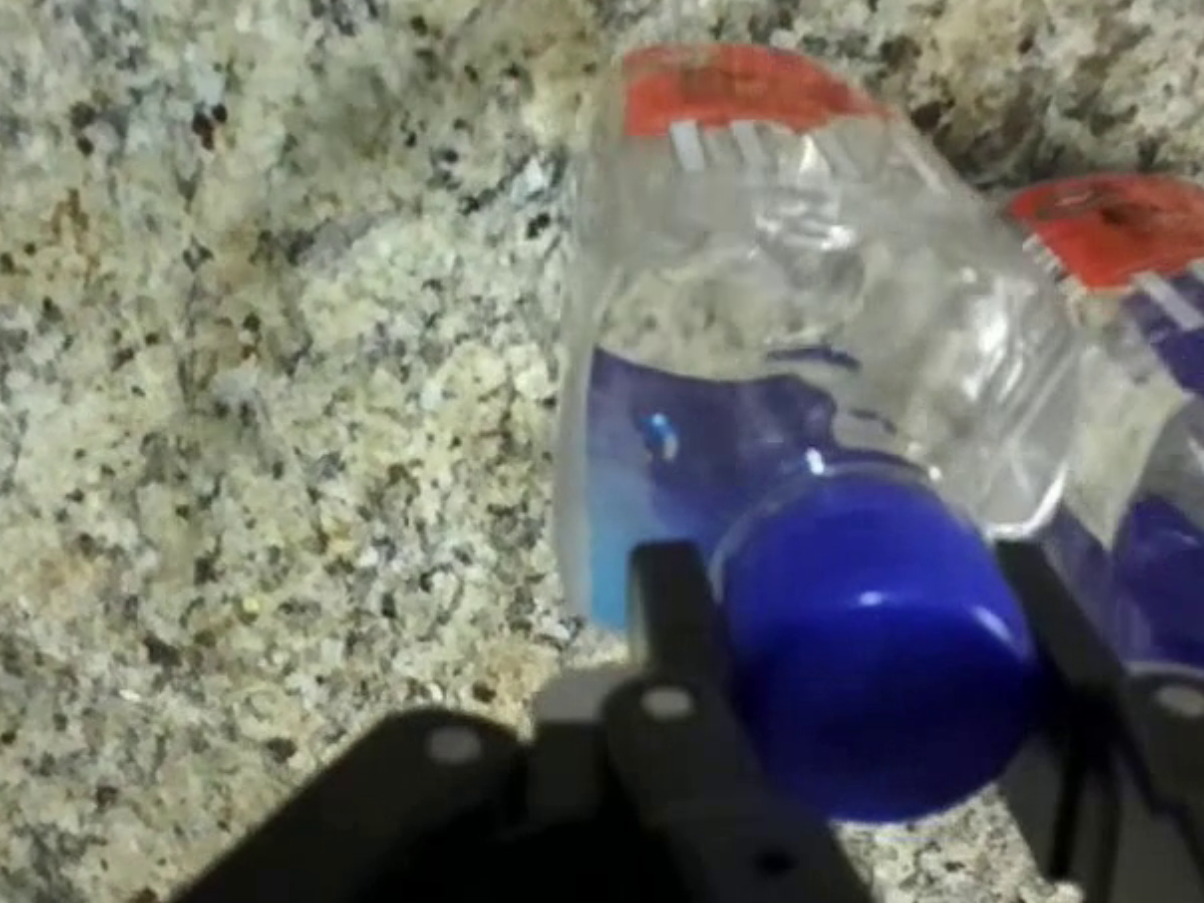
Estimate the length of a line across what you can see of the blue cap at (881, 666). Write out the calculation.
Real size ≈ 3.5 cm
Edges: (797, 499), (950, 804)
Size in pixels = √((950 − 797)² + (804 − 499)²) = 341 px
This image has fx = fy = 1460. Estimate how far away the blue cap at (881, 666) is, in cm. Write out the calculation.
Distance from the camera = focal length × real size / size in pixels = 1460 × 3.5 / 341 = 15.0 cm
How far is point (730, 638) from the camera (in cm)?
14.6
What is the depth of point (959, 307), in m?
0.195
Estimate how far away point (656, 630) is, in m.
0.144
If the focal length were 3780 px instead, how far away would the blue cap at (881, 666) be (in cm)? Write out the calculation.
Distance from the camera = focal length × real size / size in pixels = 3780 × 3.5 / 341 = 38.8 cm
